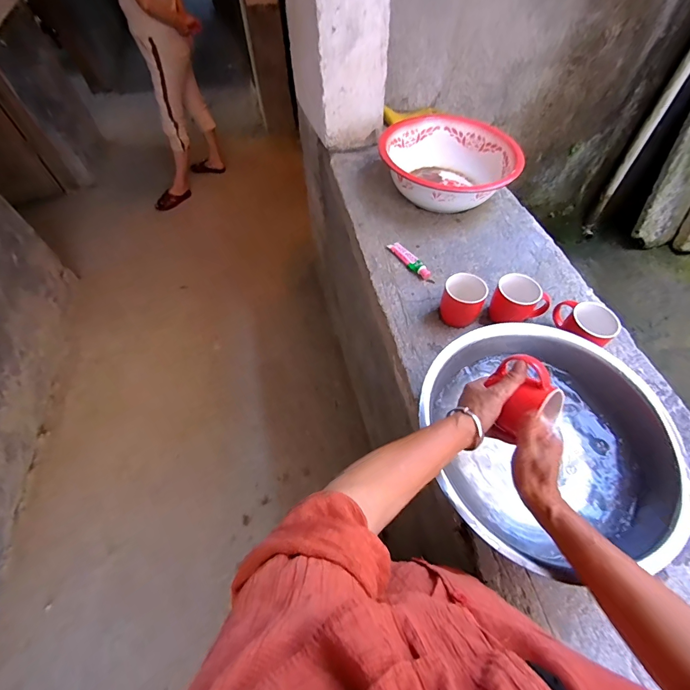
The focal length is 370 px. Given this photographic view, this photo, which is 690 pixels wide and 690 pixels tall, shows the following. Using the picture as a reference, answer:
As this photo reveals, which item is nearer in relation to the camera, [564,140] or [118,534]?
[118,534]

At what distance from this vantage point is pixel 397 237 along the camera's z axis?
906 millimetres

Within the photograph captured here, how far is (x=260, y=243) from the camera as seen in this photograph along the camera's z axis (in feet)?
7.21

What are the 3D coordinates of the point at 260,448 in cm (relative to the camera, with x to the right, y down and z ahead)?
(-32.4, 39.7, 142.4)

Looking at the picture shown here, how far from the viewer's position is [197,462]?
142.5 cm

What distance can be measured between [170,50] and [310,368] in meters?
1.78

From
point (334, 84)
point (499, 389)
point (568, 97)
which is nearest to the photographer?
point (499, 389)

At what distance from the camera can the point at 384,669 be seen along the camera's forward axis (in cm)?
15.8

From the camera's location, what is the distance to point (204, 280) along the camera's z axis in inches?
82.27

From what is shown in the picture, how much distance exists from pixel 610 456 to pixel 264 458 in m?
1.13

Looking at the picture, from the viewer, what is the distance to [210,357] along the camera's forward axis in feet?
5.41

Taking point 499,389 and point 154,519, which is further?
point 154,519

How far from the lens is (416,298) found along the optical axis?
0.80m

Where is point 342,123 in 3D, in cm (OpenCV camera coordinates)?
(-0.7, -63.0, 105.4)

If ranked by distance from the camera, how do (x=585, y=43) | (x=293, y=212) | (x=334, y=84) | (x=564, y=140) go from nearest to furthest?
(x=334, y=84) → (x=585, y=43) → (x=564, y=140) → (x=293, y=212)

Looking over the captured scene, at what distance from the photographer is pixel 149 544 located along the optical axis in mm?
1298

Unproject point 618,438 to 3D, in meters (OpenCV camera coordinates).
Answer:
(0.427, 0.146, 0.579)

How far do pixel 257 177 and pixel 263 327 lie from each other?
1228mm

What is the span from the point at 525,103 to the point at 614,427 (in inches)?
51.28

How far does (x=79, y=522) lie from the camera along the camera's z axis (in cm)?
127.0

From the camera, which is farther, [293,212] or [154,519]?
[293,212]

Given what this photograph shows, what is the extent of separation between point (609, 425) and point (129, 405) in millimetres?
1564

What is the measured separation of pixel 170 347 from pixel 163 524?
2.471ft
